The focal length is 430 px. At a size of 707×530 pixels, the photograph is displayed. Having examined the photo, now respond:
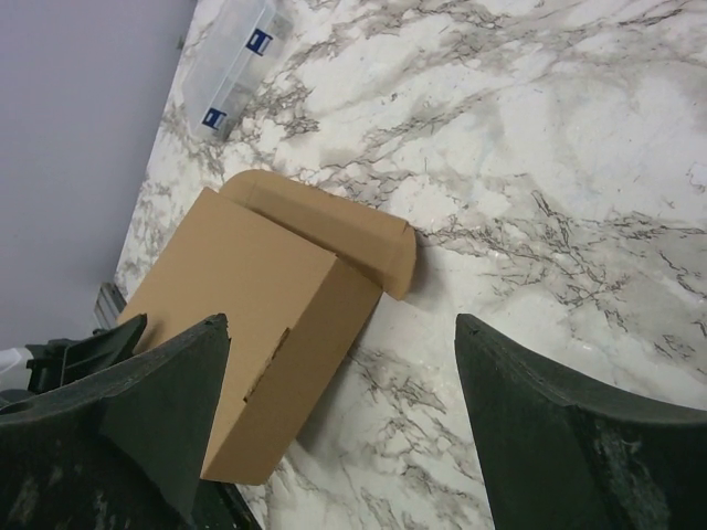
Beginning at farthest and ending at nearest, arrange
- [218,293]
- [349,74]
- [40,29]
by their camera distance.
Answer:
[40,29], [349,74], [218,293]

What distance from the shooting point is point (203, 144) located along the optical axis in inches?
26.55

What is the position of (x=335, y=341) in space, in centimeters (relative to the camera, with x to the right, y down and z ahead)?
(-1.7, 5.7, 33.4)

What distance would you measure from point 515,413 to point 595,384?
17 mm

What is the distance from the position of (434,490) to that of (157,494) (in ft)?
0.771

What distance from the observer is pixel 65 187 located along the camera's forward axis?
844 mm

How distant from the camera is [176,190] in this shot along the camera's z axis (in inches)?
28.49

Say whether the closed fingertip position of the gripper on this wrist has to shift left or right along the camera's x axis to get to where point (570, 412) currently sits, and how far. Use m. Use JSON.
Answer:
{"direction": "right", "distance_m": 0.040}

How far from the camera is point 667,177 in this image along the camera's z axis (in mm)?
223

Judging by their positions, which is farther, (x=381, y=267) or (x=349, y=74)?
(x=349, y=74)

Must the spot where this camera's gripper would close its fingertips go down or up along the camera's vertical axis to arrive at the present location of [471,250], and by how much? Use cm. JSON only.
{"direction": "up", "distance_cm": 3.2}

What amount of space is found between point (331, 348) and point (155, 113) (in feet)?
2.592

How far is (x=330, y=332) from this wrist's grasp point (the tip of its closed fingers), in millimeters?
181

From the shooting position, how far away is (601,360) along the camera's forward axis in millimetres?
229

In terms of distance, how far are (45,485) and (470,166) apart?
29.9 cm

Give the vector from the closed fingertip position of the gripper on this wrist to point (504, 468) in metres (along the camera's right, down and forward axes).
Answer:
(0.040, 0.027, -0.050)

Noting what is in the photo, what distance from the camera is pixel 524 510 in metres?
0.087

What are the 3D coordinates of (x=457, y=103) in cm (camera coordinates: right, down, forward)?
(7.7, -12.6, 33.0)

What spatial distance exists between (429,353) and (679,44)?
0.232 meters

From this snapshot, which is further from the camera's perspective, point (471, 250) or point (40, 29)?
point (40, 29)

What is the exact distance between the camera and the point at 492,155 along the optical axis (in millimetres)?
300

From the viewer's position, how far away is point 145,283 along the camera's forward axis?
465mm

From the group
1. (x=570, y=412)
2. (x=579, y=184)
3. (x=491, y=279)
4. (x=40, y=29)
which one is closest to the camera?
(x=570, y=412)

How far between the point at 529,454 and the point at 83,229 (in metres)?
1.006

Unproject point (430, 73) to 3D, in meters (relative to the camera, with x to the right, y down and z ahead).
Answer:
(0.060, -0.161, 0.355)

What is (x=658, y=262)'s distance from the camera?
8.62 inches

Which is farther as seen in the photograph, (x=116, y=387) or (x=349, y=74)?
(x=349, y=74)
